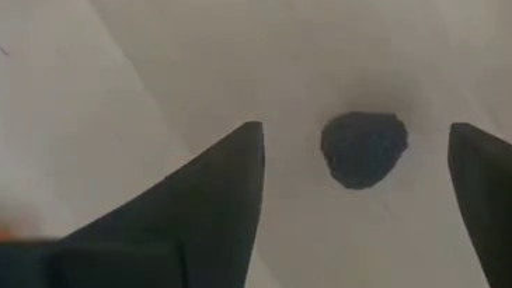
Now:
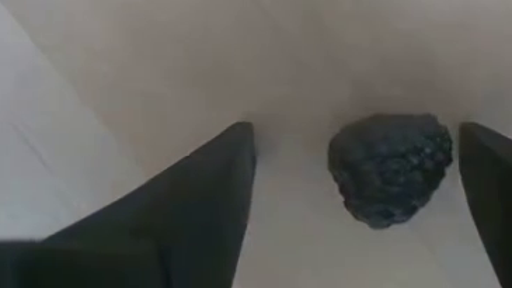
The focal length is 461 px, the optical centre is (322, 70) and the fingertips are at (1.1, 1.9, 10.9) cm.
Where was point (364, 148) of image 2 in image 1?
[345, 135]
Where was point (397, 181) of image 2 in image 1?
[368, 159]
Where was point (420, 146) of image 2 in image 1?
[384, 135]
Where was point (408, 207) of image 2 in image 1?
[376, 176]
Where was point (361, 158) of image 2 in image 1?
[343, 142]
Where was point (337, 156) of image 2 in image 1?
[326, 140]
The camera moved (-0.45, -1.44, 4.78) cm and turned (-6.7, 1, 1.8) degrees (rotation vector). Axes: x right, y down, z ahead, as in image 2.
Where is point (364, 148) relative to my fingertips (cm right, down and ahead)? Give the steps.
Same point in image 1: (345, 135)
Lens distortion: small
With the camera's turn undone = (345, 135) rotated by (6.7, -1, -1.8) degrees = (338, 80)
Parallax in y = 80 - 148 = -68 px
Pixels from centre = 80 - 70 = 10 px
Depth = (focal length · move down - pixels from centre · move ahead) / parallax = (461 · (-1.44) - 10 · 4.78) / (-68) = (-663.84 - 47.8) / (-68) = -711.64 / (-68) = 10.5 cm
Right of the camera = (x - centre x) · depth / focal length = (364 - 322) · 10.5 / 461 = 1.0 cm
Down from the camera = (y - centre y) · depth / focal length = (148 - 70) · 10.5 / 461 = 1.8 cm
From the fingertips = (right, down, depth) - fingertips = (1.0, 1.8, 10.5) - (1.1, 1.9, 10.9) = (-0.1, -0.1, -0.4) cm
Between the fingers? yes
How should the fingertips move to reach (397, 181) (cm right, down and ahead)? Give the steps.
Same point in image 1: (368, 159)
Lens distortion: small
With the camera's turn undone = (368, 159) rotated by (6.7, -1, -1.8) degrees = (361, 103)
Parallax in y = 103 - 181 = -78 px
Pixels from centre = 103 - 70 = 33 px
Depth = (focal length · move down - pixels from centre · move ahead) / parallax = (461 · (-1.44) - 33 · 4.78) / (-78) = (-663.84 - 157.74) / (-78) = -821.58 / (-78) = 10.5 cm
Right of the camera = (x - centre x) · depth / focal length = (397 - 322) · 10.5 / 461 = 1.7 cm
Down from the camera = (y - centre y) · depth / focal length = (181 - 70) · 10.5 / 461 = 2.5 cm
From the fingertips = (right, down, depth) - fingertips = (1.7, 2.5, 10.5) - (1.1, 1.9, 10.9) = (0.6, 0.6, -0.4) cm
Between the fingers? yes
